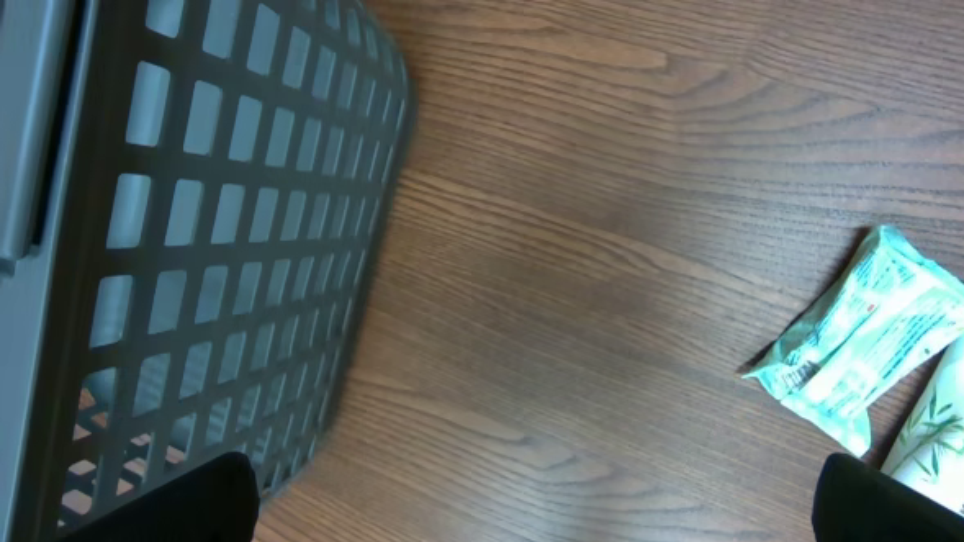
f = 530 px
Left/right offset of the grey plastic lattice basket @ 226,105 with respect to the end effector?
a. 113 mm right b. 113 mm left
b. 113 mm left
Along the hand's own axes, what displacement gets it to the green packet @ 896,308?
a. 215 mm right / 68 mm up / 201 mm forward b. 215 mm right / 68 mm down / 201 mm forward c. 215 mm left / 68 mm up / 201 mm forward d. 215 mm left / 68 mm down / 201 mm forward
b. 215 mm right / 68 mm down / 201 mm forward
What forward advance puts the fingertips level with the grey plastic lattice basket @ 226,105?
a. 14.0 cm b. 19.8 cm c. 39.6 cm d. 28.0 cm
a. 14.0 cm
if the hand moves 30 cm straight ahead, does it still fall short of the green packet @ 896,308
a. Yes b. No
b. No
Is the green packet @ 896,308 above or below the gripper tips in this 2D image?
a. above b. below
a. above
